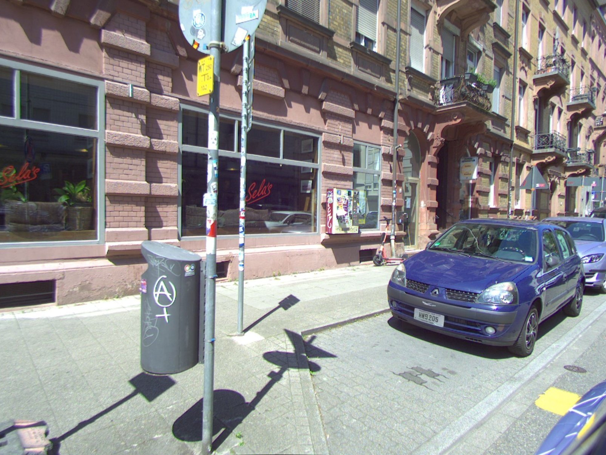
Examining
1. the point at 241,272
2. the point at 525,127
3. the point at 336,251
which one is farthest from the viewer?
the point at 525,127

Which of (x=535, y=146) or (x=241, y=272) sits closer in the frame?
(x=241, y=272)

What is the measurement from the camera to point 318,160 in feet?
28.5

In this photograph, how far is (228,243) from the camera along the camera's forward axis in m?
7.04

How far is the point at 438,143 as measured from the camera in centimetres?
1193

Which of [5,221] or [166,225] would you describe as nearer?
[5,221]

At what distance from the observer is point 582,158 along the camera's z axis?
23222 millimetres

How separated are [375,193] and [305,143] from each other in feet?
8.68

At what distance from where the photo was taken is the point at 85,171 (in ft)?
17.2

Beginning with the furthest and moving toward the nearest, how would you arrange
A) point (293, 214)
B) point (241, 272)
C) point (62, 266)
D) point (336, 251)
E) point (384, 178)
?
point (384, 178), point (336, 251), point (293, 214), point (241, 272), point (62, 266)

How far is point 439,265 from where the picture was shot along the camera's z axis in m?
4.54

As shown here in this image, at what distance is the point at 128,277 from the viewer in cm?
556

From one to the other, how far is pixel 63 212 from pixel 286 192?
543cm

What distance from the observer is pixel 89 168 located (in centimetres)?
519

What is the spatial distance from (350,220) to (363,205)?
113 cm

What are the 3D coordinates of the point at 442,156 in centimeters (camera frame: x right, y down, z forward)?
(492, -244, 1367)

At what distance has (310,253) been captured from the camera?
844cm

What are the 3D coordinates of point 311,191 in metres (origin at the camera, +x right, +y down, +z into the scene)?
(0.19, -0.79, 8.74)

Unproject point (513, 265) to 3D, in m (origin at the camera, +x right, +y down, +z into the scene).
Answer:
(2.37, 0.41, 4.42)

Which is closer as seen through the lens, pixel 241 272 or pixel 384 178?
pixel 241 272

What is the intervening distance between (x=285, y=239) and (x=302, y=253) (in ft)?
1.63

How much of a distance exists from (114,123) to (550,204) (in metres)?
23.0

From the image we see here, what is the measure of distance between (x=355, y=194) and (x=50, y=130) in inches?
263
